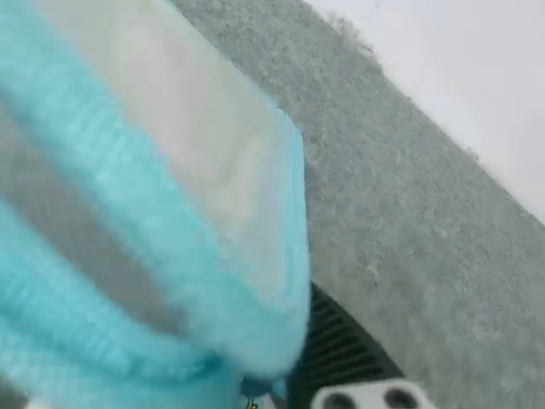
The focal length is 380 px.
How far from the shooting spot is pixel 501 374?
223 millimetres

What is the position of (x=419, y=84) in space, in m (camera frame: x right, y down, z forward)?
(0.129, -0.112, 0.358)

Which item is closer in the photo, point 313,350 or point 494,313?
point 313,350

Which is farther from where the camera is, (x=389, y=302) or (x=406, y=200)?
(x=406, y=200)

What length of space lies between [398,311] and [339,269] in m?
0.041

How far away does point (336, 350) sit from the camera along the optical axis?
92 millimetres

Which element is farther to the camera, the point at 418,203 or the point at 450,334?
the point at 418,203

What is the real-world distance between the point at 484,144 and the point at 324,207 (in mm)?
201

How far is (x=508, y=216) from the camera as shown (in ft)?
1.037

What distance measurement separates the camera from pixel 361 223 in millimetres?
242

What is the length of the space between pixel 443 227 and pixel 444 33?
0.182 m

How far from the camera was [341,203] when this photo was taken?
24.5 centimetres

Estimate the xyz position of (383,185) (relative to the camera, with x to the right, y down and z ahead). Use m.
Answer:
(0.073, -0.014, 0.272)

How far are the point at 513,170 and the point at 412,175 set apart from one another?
119 mm

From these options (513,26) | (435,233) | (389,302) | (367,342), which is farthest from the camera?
(513,26)

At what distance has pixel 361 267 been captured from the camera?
0.222 m

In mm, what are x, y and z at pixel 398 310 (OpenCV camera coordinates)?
(66, 59, 216)

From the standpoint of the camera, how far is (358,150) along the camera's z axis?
284 millimetres

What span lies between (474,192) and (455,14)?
154 mm

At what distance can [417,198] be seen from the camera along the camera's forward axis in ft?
0.917

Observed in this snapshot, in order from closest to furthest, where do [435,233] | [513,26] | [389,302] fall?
[389,302] < [435,233] < [513,26]

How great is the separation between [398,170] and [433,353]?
0.432ft

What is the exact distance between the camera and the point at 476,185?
1.052 ft
